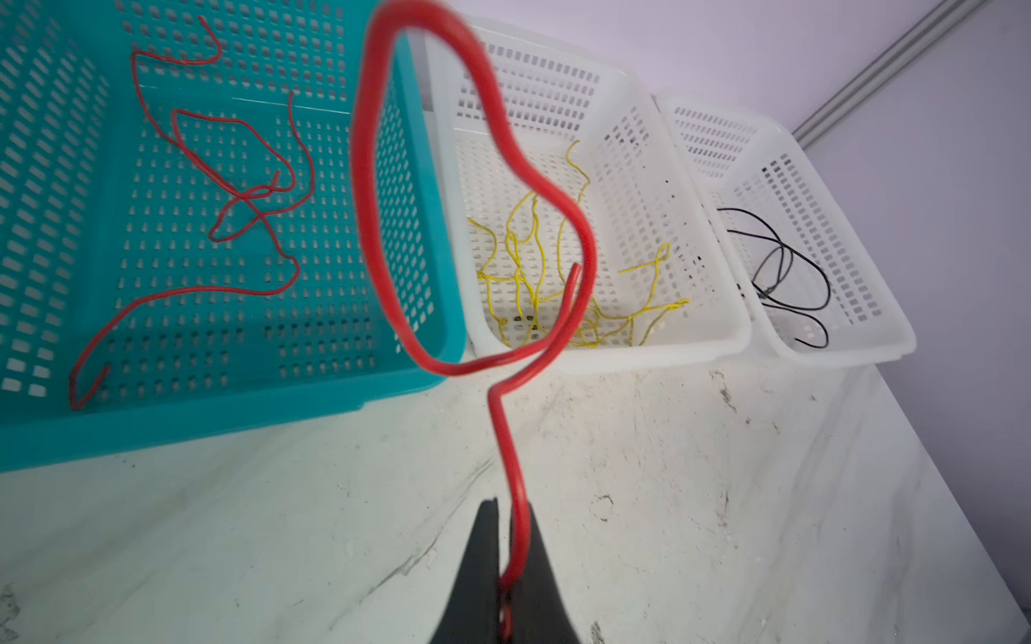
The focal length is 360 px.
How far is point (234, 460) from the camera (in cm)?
24.3
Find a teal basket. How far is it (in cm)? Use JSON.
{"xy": [220, 363], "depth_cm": 25.9}
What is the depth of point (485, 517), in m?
0.084
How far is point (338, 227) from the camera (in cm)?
33.6
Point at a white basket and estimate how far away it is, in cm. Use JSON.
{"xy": [757, 173], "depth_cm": 56.2}
